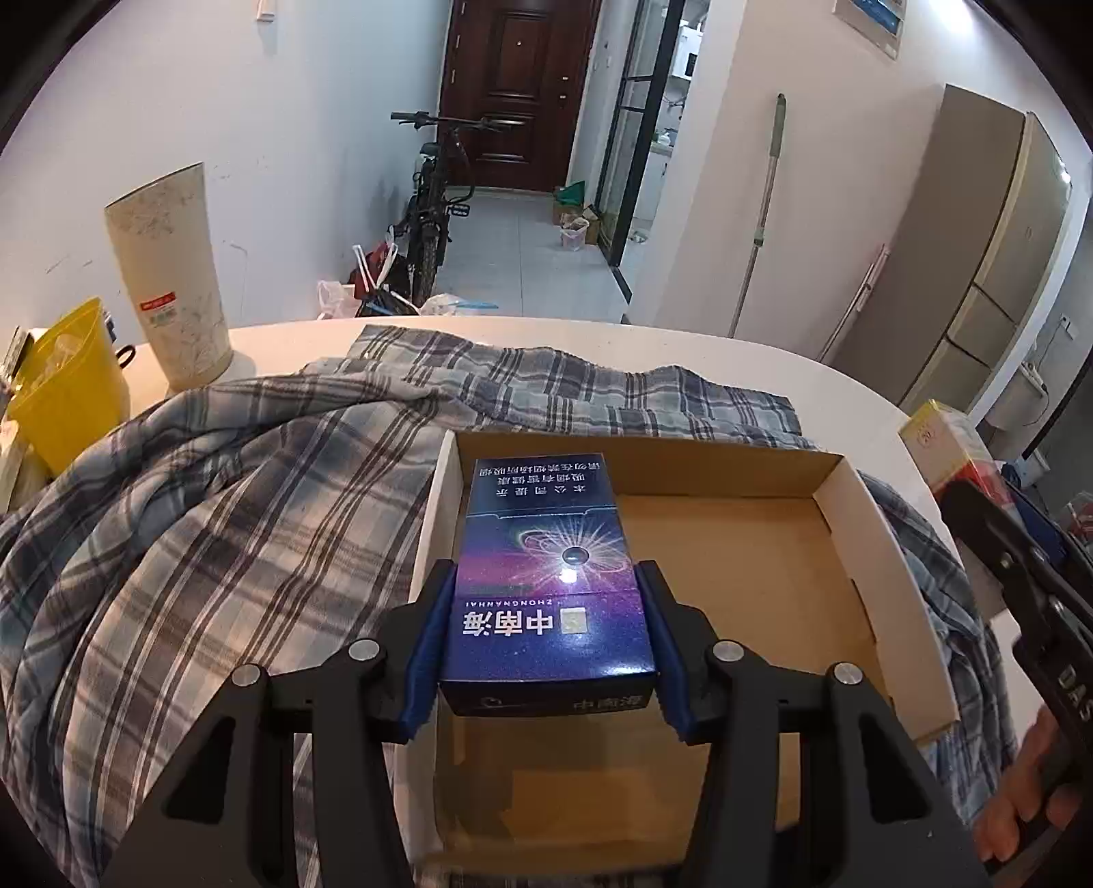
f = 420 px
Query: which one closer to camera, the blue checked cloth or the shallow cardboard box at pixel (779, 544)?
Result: The blue checked cloth.
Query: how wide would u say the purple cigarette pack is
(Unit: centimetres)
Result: 4.6 centimetres.
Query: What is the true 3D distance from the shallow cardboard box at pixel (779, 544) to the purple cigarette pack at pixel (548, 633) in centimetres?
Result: 18.8 centimetres.
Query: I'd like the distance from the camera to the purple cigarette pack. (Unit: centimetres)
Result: 9.1 centimetres.
